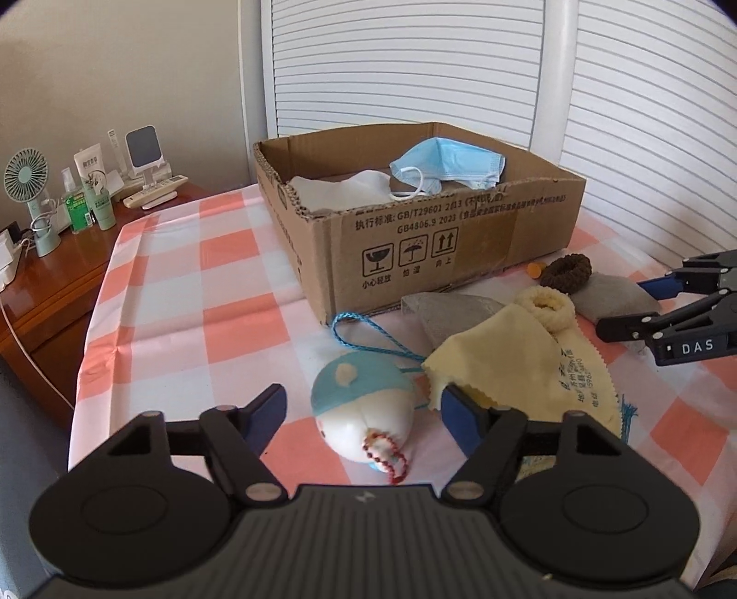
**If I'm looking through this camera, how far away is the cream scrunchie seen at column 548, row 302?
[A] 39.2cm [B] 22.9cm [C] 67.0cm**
B

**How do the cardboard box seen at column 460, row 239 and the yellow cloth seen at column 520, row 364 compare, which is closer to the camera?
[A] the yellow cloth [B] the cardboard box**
A

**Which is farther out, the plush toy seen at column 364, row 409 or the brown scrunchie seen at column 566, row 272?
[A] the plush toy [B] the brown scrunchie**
B

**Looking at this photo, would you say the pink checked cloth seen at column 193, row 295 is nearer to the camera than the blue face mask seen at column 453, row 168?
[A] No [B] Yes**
B

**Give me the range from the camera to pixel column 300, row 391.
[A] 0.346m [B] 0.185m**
B

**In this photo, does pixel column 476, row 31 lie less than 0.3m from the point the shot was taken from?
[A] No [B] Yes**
A

